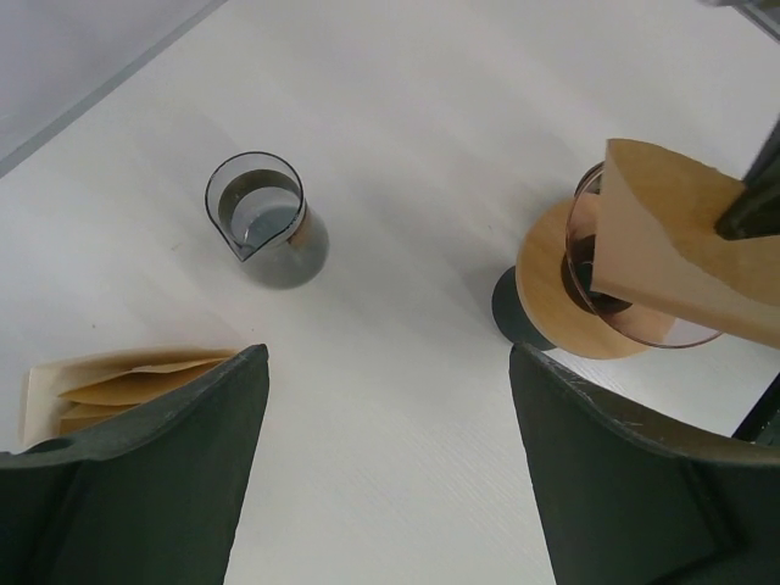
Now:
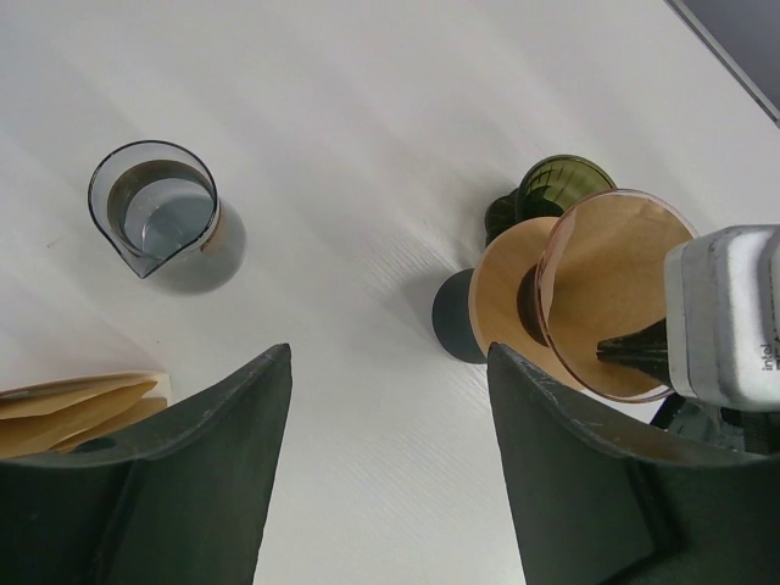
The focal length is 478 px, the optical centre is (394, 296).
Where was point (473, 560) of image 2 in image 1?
[539, 549]
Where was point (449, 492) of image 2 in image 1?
[513, 480]
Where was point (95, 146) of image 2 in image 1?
[211, 169]
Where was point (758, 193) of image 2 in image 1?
out of view
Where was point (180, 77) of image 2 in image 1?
[278, 110]
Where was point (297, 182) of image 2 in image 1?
[373, 192]
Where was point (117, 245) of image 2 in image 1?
[226, 234]
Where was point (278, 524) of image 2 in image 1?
[352, 496]
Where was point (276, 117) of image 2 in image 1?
[355, 138]
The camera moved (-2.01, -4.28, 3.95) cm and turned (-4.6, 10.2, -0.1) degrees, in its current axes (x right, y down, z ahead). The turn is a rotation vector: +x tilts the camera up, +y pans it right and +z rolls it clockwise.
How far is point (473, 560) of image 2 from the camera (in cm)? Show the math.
Same point in image 1: (539, 549)
Lens distortion: small
Corrected for the turn = (539, 549) rotated by (4.6, -10.2, 0.1) degrees = (446, 494)
Shift in y = 494 - 560 = -66 px
Pixels from centre = 494 - 296 = 198 px
Depth = (focal length * move down - pixels from centre * move ahead) / shift = (478 * (-4.28) - 198 * 3.95) / (-66) = (-2045.84 - 782.1) / (-66) = -2827.94 / (-66) = 42.8 cm
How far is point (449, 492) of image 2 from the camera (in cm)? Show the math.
Same point in image 1: (513, 480)
Lens distortion: small
Corrected for the turn = (513, 480) rotated by (4.6, -10.2, 0.1) degrees = (423, 433)
Shift in y = 433 - 492 = -59 px
Pixels from centre = 433 - 296 = 137 px
Depth = (focal length * move down - pixels from centre * move ahead) / shift = (478 * (-4.28) - 137 * 3.95) / (-59) = (-2045.84 - 541.15) / (-59) = -2586.99 / (-59) = 43.8 cm
